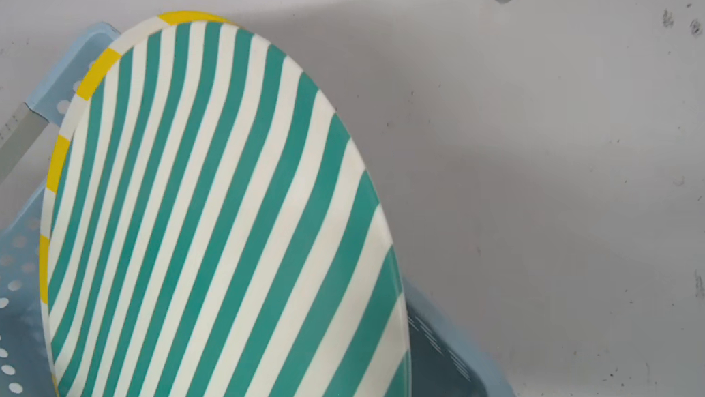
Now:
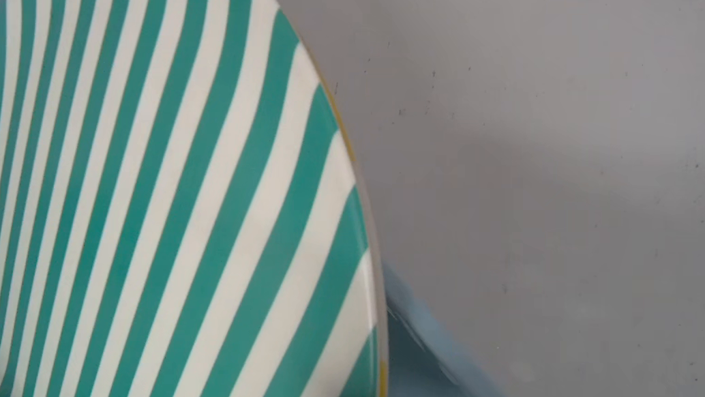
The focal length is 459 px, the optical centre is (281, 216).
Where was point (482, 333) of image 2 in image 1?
[467, 287]
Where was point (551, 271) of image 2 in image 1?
[516, 233]
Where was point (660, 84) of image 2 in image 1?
[587, 83]
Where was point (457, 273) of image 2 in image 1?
[443, 243]
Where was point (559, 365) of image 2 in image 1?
[529, 304]
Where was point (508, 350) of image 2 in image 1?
[488, 298]
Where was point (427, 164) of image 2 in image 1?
[413, 162]
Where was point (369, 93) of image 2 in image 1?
[363, 113]
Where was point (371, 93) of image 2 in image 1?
[365, 112]
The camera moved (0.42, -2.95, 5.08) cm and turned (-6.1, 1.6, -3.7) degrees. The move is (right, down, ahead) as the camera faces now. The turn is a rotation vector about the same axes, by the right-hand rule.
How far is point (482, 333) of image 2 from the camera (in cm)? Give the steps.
Match in image 1: (467, 287)
Lens distortion: small, but non-square pixels can throw off triangulation
Estimated depth ≈ 18.5 cm
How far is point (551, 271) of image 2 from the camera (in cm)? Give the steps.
Match in image 1: (516, 233)
Lens distortion: small
Without the rotation = (516, 233) rotated by (6.1, -1.6, 3.7) degrees = (500, 199)
Disparity in y = 199 - 271 = -72 px
Pixels from centre = 199 - 216 = -17 px
Depth = (focal length * move down - pixels from centre * move ahead) / disparity = (459 * (-2.95) - (-17) * 5.08) / (-72) = (-1354.05 - (-86.36)) / (-72) = -1267.69 / (-72) = 17.6 cm
